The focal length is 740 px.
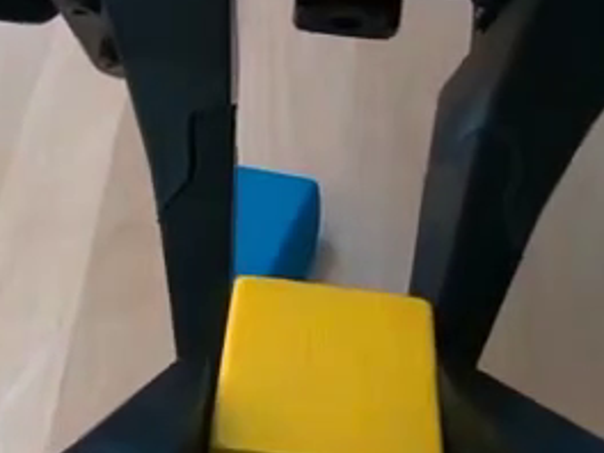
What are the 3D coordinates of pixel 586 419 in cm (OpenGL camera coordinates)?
(7.1, -4.9, -18.9)

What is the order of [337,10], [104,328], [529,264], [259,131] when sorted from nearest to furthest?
1. [337,10]
2. [529,264]
3. [104,328]
4. [259,131]

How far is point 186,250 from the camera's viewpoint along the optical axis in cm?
11.2

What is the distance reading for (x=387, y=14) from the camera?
0.476 ft

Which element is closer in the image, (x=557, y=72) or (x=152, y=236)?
(x=557, y=72)

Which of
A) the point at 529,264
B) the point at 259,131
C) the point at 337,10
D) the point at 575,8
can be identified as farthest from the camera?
the point at 259,131

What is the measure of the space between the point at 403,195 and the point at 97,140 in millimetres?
127

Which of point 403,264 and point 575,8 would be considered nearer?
point 575,8

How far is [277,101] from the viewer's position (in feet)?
0.922

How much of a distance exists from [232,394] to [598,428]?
0.415 ft

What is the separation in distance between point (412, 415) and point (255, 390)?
0.069 feet

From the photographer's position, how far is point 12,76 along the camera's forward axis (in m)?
0.330

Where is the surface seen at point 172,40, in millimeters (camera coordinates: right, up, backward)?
(-19, 27, -107)

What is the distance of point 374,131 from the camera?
261mm

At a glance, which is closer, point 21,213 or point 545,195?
point 545,195

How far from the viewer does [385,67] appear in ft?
0.912

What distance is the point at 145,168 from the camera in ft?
0.910

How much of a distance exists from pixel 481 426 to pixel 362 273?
0.475ft

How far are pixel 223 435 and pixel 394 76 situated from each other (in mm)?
203

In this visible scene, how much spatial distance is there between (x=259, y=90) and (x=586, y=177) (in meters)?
0.122

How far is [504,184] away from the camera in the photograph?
0.372 feet

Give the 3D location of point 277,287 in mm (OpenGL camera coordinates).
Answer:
(-4, -9, -109)

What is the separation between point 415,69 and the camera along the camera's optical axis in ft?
0.899
